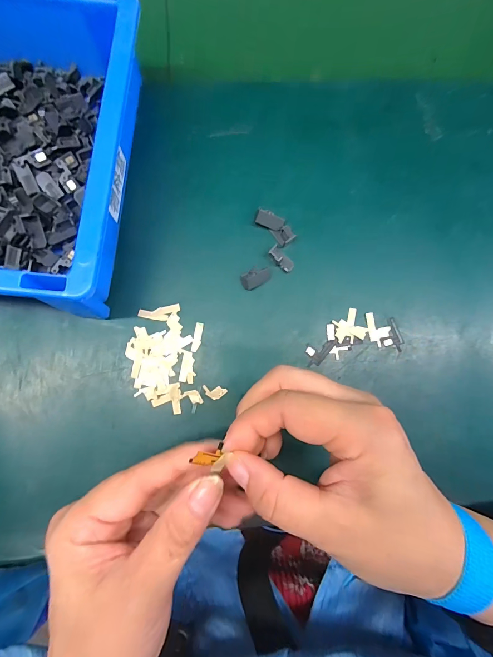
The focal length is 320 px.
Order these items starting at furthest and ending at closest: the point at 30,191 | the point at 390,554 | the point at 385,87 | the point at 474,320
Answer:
the point at 385,87
the point at 474,320
the point at 30,191
the point at 390,554

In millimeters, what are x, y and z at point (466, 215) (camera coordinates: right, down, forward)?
(184, -94, 269)

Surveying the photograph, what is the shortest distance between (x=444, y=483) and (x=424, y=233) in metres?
0.191

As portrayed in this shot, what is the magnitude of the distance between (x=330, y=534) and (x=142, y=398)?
155 mm

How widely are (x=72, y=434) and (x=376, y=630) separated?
27.1 cm

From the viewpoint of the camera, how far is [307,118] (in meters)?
0.260

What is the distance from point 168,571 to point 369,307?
208 mm

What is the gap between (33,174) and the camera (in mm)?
224

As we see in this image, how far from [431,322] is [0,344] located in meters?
0.322

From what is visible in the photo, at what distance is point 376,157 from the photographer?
0.261 metres

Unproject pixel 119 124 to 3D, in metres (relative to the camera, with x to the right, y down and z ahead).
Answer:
(-0.076, -0.122, 0.193)

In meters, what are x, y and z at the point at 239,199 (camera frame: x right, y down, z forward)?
(-0.005, -0.102, 0.254)

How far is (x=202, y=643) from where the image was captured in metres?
0.240

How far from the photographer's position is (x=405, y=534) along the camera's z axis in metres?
0.122

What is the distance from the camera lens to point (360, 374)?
9.63 inches

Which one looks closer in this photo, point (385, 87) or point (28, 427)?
point (28, 427)

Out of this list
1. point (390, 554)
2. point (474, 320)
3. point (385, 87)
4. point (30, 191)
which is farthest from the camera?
point (385, 87)

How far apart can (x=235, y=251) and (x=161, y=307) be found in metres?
0.071

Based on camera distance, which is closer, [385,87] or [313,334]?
[313,334]

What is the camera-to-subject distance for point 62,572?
0.134 meters

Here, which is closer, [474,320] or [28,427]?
[28,427]

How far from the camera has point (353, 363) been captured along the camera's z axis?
245 millimetres

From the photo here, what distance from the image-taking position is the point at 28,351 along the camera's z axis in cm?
23.2
